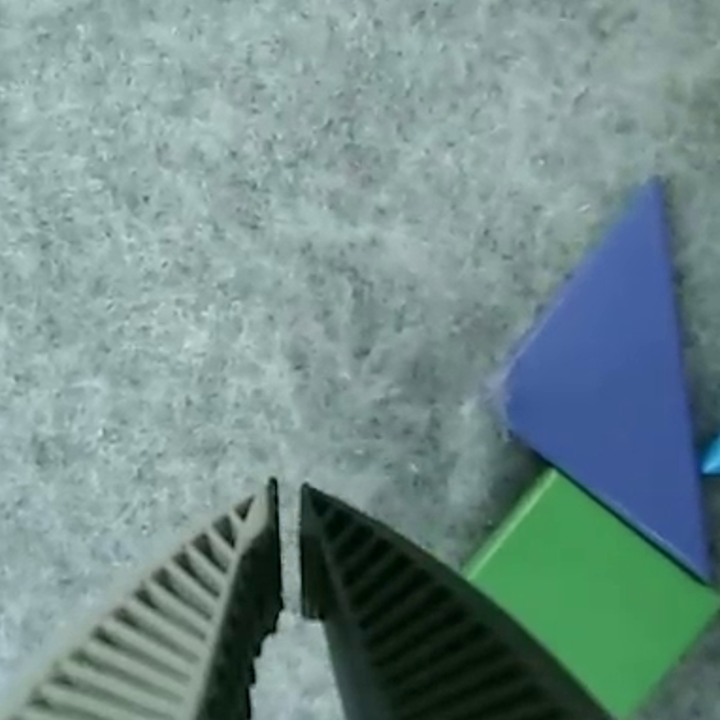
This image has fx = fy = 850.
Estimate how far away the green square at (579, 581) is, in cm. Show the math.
Physical size ≈ 3.5 cm
Edge pixels: (505, 519), (675, 662)
Size in pixels = sqrt((675 - 505)^2 + (662 - 519)^2) = 222 px
Depth = focal length * physical size / size in pixels = 850 * 3.5 / 222 = 13.4 cm
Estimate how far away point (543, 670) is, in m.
0.090
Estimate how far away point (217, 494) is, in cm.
15.4
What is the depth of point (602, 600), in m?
0.138
